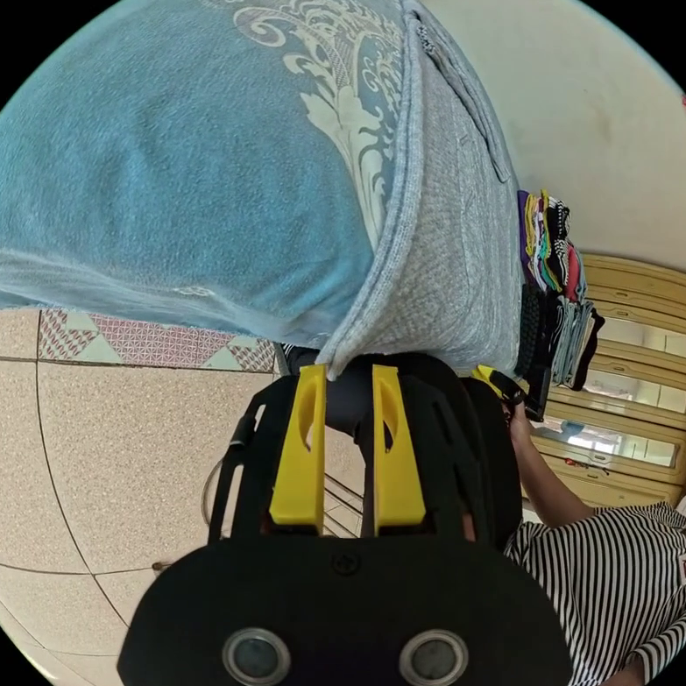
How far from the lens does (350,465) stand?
1.031 m

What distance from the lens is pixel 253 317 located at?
6.79 inches

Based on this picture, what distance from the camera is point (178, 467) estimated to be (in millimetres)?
521

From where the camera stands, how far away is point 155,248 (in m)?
0.078

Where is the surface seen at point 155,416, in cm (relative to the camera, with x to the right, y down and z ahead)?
(-46.6, 16.6, 48.4)

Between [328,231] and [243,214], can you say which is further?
[328,231]

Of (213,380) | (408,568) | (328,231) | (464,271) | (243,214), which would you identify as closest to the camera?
(408,568)

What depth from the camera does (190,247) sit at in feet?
0.284

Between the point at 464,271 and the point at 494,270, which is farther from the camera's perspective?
the point at 494,270

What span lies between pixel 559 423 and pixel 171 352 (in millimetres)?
2139

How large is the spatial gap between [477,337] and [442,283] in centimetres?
13.5

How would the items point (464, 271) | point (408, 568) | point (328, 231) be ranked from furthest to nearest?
point (464, 271)
point (328, 231)
point (408, 568)

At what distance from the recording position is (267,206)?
0.307 feet

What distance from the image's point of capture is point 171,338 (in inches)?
20.23

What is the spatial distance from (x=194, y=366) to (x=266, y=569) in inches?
24.96

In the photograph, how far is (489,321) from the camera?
33.4 centimetres

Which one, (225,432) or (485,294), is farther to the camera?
(225,432)

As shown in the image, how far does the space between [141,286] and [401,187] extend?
168 mm

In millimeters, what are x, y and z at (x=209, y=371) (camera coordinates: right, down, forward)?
(-352, 68, 591)

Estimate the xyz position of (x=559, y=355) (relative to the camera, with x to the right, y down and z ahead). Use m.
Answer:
(0.928, 0.020, 0.811)

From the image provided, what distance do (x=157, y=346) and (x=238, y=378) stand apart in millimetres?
240

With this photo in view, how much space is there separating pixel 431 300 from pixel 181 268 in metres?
0.177

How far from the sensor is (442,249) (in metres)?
0.199
